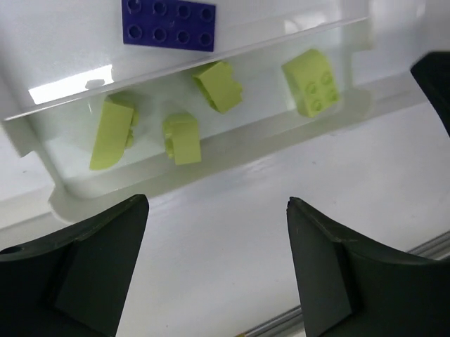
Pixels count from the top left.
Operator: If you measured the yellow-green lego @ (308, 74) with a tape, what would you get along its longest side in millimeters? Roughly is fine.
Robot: 50mm
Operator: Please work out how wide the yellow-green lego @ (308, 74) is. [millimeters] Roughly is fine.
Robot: 35mm
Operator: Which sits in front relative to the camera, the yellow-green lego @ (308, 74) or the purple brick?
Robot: The purple brick
